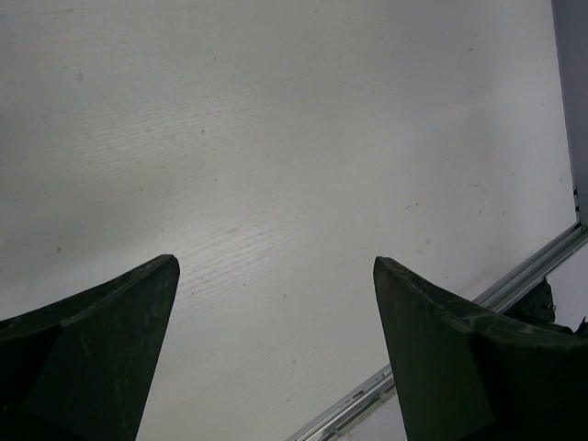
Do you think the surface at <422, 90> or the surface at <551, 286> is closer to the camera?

The surface at <422, 90>

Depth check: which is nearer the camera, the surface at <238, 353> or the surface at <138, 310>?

The surface at <138, 310>

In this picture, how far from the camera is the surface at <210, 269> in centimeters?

29.4cm

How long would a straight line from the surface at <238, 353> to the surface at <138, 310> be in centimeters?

21.5cm

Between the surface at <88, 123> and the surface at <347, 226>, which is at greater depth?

The surface at <347, 226>

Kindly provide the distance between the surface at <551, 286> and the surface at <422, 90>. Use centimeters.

38.5cm

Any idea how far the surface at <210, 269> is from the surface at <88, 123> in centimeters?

13.8cm

